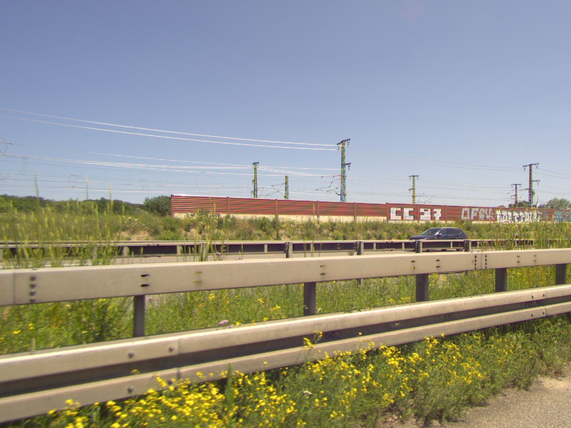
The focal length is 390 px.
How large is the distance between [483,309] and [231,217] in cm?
3200

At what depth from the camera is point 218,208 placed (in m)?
37.1

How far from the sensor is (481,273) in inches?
235

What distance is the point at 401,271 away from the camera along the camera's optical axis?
357 cm

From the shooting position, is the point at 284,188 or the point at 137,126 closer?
the point at 137,126

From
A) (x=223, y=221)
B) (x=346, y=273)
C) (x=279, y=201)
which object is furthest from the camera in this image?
(x=279, y=201)

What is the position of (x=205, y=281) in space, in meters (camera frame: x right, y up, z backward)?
(-0.54, -0.44, -2.76)

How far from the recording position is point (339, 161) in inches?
2188

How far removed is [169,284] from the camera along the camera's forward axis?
2.66 meters

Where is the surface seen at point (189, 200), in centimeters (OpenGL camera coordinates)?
(-841, 115, -3588)

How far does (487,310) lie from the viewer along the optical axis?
12.7 feet

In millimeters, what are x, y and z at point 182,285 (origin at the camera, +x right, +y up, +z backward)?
(-678, -452, -2680)

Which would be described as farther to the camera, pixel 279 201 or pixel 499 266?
pixel 279 201

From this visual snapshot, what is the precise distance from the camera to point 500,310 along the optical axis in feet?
12.8

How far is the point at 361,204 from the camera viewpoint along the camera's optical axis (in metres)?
45.3

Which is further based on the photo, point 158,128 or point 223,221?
point 158,128

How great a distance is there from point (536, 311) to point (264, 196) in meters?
35.6

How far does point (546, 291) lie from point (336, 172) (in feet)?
169

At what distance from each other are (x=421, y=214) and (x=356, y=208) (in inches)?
414

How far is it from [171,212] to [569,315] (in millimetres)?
33495

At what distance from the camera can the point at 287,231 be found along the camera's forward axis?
36353 millimetres

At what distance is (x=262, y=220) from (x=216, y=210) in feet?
14.2

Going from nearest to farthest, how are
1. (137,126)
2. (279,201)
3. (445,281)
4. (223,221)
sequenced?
(445,281) < (223,221) < (279,201) < (137,126)
